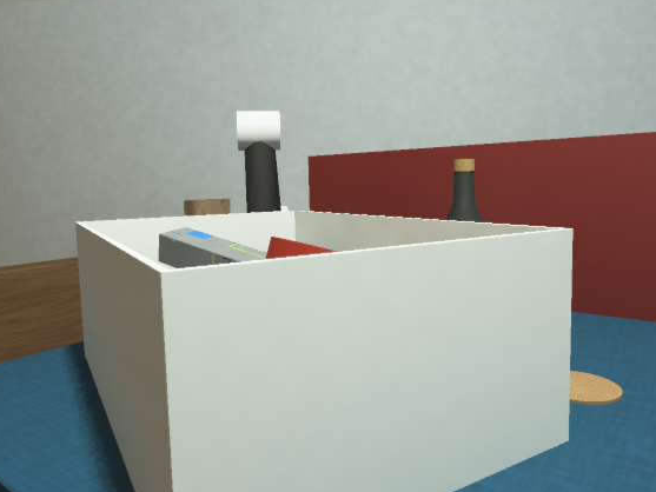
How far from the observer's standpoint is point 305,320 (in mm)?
356

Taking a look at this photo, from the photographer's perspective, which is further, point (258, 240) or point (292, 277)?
point (258, 240)

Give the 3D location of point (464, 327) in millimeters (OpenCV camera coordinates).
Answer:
(117, 70, 438)

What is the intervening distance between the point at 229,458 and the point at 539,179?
91.2cm

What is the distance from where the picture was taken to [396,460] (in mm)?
412

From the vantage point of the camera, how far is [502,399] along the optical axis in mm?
472

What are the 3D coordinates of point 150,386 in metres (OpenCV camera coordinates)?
(-0.125, 0.099, 0.358)

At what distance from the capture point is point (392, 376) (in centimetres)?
40.2

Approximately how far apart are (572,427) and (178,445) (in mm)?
438

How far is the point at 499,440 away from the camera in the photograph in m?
0.475

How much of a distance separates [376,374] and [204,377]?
13.7 centimetres

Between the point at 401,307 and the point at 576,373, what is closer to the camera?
the point at 401,307

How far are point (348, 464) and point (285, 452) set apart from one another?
0.057 m

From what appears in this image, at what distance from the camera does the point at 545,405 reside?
50.7 centimetres

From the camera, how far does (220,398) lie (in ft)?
1.080

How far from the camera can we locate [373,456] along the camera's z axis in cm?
39.9

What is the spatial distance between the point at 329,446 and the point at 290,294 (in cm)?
12.0

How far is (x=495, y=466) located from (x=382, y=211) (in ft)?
2.813

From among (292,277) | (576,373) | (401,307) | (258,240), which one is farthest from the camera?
(258,240)

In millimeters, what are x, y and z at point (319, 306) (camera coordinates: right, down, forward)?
(-6, 43, 361)

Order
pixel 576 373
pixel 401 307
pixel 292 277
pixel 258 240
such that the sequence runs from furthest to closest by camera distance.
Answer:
pixel 258 240, pixel 576 373, pixel 401 307, pixel 292 277

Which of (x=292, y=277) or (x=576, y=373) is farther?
(x=576, y=373)

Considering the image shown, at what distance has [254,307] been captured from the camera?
1.101 ft
